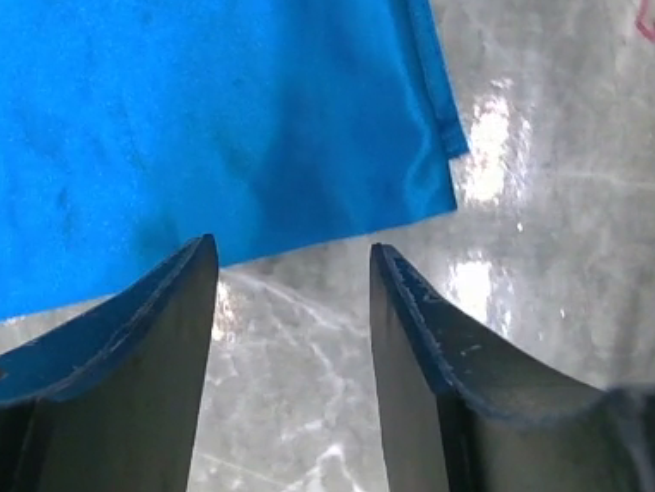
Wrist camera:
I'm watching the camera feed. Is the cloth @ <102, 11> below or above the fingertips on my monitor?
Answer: Above.
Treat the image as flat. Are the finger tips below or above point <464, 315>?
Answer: Above.
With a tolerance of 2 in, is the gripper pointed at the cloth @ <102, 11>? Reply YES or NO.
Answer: NO.
